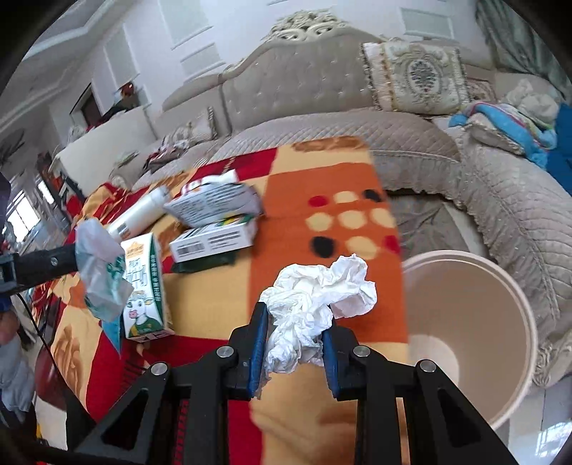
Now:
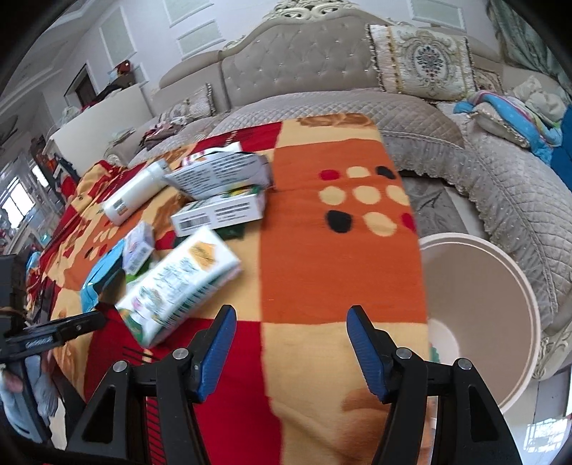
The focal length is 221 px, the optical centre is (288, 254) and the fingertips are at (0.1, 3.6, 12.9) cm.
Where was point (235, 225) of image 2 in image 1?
[226, 253]
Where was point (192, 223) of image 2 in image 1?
[188, 249]
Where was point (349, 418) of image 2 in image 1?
[325, 431]
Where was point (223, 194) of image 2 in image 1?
[217, 222]
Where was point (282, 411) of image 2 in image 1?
[263, 420]
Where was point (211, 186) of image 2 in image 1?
[205, 215]
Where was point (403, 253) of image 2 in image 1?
[384, 275]
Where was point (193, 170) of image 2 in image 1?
[188, 200]
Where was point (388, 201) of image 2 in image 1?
[373, 225]
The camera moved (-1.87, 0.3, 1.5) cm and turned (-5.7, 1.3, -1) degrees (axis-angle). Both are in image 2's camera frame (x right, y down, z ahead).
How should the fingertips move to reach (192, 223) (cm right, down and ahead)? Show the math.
Match in image 1: (188, 249)
Lens distortion: small
Without the rotation = (188, 249) rotated by (5.7, -1.3, 1) degrees = (181, 225)
Disparity in x = 181 − 192 = -11 px
Pixels from centre = 181 − 288 = -107 px
Depth = (focal length × move right − pixels from centre × move ahead) / disparity = (221 × (-1.87) − (-107) × 1.5) / (-11) = (-413.27 − (-160.5)) / (-11) = -252.77 / (-11) = 23.0 cm
Right of the camera ≈ -10.8 cm
Down from the camera ≈ -3.5 cm
From the fingertips = (right, down, depth) − fingertips = (-10.8, -3.5, 23.0) − (0.1, 3.6, 12.9) = (-10.9, -7.1, 10.1) cm
Is that point where the fingertips would close? no
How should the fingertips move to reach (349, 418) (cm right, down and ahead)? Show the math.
Match in image 1: (325, 431)
Lens distortion: too large to triangulate
Estimated depth ≈ 11.0 cm
Right of the camera ≈ 4.0 cm
Down from the camera ≈ 10.6 cm
From the fingertips = (right, down, depth) − fingertips = (4.0, 10.6, 11.0) − (0.1, 3.6, 12.9) = (3.9, 7.0, -1.9) cm
Is that point where the fingertips would close? no
